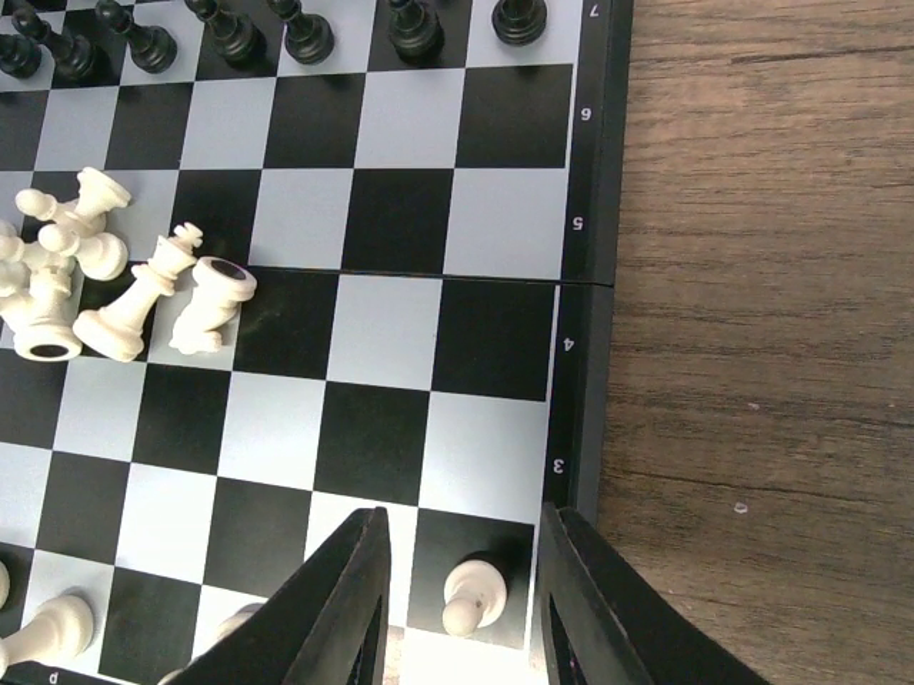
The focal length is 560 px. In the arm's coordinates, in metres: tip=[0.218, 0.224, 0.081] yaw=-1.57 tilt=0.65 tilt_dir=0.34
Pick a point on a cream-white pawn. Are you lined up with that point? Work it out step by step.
Cream-white pawn: at (54, 635)
Spot straight below the gripper: (512, 507)
Error right in the picture ≈ -0.133 m
Error up in the picture ≈ -0.040 m
Picture right, in the arm's axes = (cos(yaw), sin(yaw)) = (cos(-1.57), sin(-1.57)) = (0.001, -1.000)
Picture up, in the arm's axes = (-sin(yaw), cos(yaw)) = (1.000, 0.001)
Move = error right × picture right + error up × picture up = -0.133 × (0.001, -1.000) + (-0.040) × (1.000, 0.001) = (-0.040, 0.133) m
Goal = tip + move = (0.218, 0.224) + (-0.040, 0.133) = (0.178, 0.357) m
Distance to move = √((-0.040)² + 0.133²) = 0.139 m
Lined up (within 0.02 m)? 0.139 ≥ 0.02, so no
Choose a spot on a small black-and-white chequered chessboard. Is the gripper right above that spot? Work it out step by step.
Small black-and-white chequered chessboard: at (410, 367)
Spot straight below the gripper: (512, 507)
Error right in the picture ≈ -0.028 m
Error up in the picture ≈ 0.037 m
Picture right, in the arm's axes = (cos(yaw), sin(yaw)) = (cos(-1.57), sin(-1.57)) = (0.001, -1.000)
Picture up, in the arm's axes = (-sin(yaw), cos(yaw)) = (1.000, 0.001)
Move = error right × picture right + error up × picture up = -0.028 × (0.001, -1.000) + 0.037 × (1.000, 0.001) = (0.037, 0.028) m
Goal = tip + move = (0.218, 0.224) + (0.037, 0.028) = (0.255, 0.252) m
Distance to move = √(0.037² + 0.028²) = 0.046 m
Lined up (within 0.02 m)? 0.046 ≥ 0.02, so no
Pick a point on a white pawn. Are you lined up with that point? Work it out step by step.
White pawn: at (474, 585)
Spot straight below the gripper: (512, 507)
Error right in the picture ≈ -0.008 m
Error up in the picture ≈ -0.018 m
Picture right, in the arm's axes = (cos(yaw), sin(yaw)) = (cos(-1.57), sin(-1.57)) = (0.001, -1.000)
Picture up, in the arm's axes = (-sin(yaw), cos(yaw)) = (1.000, 0.001)
Move = error right × picture right + error up × picture up = -0.008 × (0.001, -1.000) + (-0.018) × (1.000, 0.001) = (-0.018, 0.008) m
Goal = tip + move = (0.218, 0.224) + (-0.018, 0.008) = (0.200, 0.232) m
Distance to move = √((-0.018)² + 0.008²) = 0.01970 m
Lined up (within 0.02 m)? 0.01970 < 0.02, so yes
